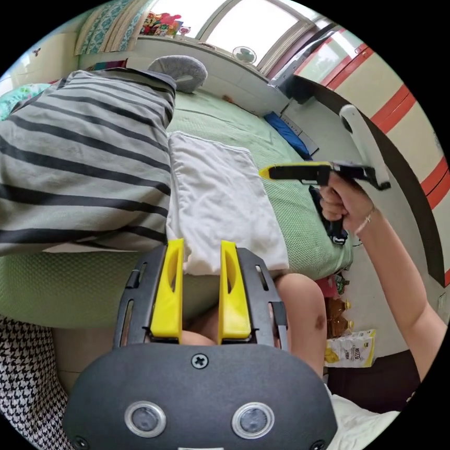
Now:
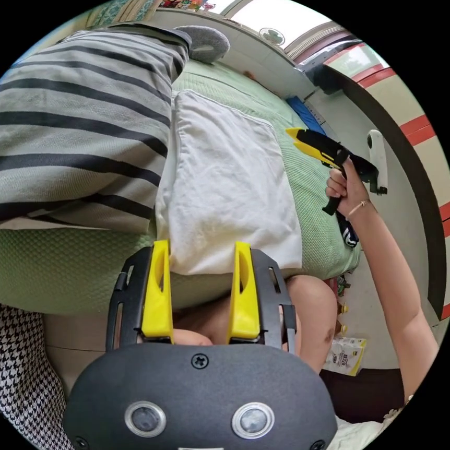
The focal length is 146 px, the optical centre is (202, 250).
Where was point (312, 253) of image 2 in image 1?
[299, 256]
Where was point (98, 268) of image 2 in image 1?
[125, 281]
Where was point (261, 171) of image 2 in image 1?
[244, 194]
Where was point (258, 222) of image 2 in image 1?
[245, 234]
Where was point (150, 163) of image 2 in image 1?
[160, 201]
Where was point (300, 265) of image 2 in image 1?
[288, 267]
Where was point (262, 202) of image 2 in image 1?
[246, 219]
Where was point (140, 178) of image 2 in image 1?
[155, 213]
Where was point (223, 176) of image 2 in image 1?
[213, 204]
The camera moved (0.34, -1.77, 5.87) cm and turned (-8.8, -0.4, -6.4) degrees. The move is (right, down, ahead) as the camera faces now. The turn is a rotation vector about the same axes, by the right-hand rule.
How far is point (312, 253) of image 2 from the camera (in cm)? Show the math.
In image 1: (299, 256)
Lens distortion: too large to triangulate
Depth ≈ 29.4 cm
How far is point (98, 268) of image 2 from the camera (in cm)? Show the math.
In image 1: (125, 281)
Lens distortion: too large to triangulate
Depth ≈ 14.1 cm
